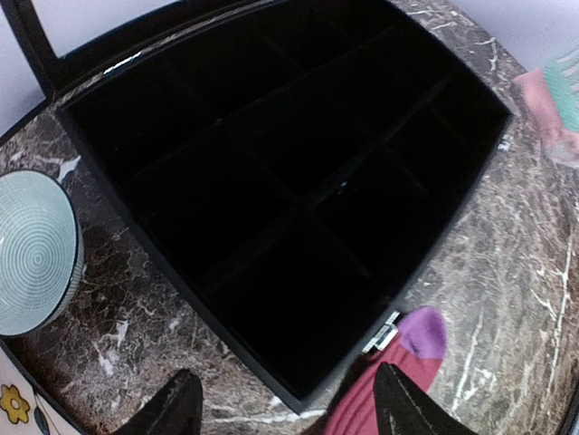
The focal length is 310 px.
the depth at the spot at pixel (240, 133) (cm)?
21.3 cm or so.
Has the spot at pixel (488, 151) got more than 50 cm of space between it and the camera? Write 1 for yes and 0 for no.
0
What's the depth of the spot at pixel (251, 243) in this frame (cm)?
Close to 18.6 cm.
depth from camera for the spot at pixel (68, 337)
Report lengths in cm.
The camera is 18.6 cm from the spot at pixel (68, 337).
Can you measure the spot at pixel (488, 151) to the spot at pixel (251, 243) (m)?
My estimate is 0.222 m.
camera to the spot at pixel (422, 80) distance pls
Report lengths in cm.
Roughly 29.9 cm.
